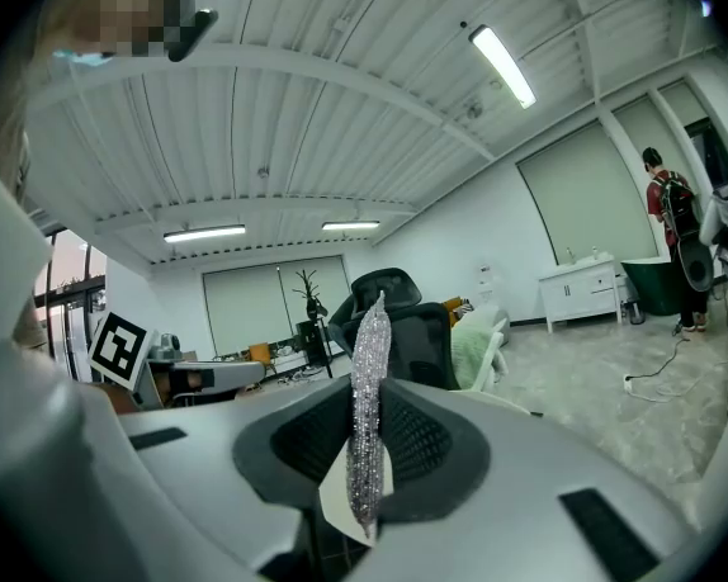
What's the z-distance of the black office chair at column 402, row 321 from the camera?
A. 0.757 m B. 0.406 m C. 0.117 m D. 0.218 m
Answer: A.
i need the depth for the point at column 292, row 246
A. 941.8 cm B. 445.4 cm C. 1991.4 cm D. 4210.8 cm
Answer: B.
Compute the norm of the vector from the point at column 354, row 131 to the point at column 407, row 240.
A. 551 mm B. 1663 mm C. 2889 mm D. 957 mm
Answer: C.
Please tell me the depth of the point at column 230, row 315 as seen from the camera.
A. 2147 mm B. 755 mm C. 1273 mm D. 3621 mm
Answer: D.
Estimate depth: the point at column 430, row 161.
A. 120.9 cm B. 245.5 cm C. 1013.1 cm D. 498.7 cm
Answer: B.
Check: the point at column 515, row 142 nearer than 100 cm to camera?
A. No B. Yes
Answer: A.
